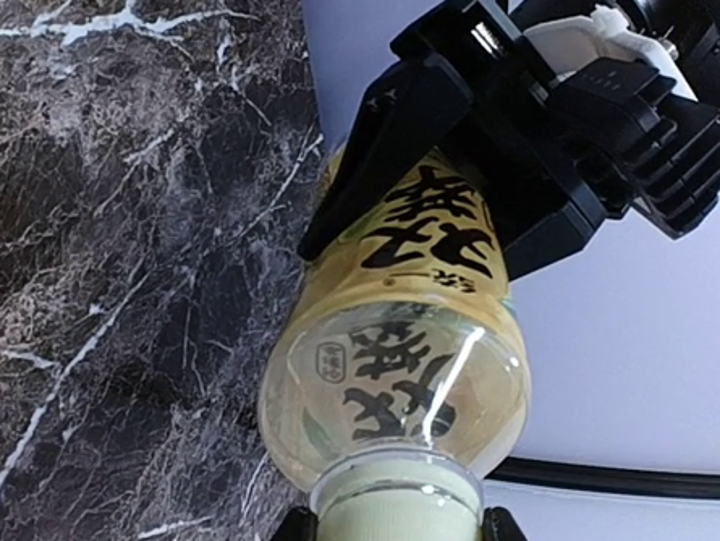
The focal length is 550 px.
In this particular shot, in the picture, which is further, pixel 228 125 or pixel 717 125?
pixel 228 125

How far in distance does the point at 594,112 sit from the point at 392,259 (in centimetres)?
5.6

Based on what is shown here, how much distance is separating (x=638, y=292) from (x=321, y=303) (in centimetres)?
53.5

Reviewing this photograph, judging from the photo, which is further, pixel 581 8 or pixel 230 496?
pixel 230 496

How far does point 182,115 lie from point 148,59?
4.7 cm

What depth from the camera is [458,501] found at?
86 millimetres

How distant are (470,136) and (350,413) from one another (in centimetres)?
11.4

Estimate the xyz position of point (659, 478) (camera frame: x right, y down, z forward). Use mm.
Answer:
(433, 310, 691)

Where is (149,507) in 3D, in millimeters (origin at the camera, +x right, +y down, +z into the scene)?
(-144, 160, 335)

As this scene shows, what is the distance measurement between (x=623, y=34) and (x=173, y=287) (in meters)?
0.308

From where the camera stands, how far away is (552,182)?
0.578 feet

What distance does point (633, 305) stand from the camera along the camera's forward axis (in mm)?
566

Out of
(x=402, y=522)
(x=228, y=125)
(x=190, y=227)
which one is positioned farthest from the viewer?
(x=228, y=125)

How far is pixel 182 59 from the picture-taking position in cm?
33.2

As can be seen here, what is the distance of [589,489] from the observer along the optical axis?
72.9 cm

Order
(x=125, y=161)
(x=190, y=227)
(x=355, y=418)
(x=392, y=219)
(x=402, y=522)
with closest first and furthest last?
(x=402, y=522) < (x=355, y=418) < (x=392, y=219) < (x=125, y=161) < (x=190, y=227)

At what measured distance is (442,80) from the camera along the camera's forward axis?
15.8 cm

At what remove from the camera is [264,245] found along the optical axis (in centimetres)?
45.4

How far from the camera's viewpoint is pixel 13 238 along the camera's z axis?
0.768 feet

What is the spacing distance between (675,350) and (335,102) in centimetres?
48.1

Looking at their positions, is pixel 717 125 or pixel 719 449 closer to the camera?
pixel 717 125

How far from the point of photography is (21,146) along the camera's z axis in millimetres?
232

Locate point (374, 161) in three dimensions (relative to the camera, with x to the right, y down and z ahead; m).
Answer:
(0.004, -0.032, 0.163)
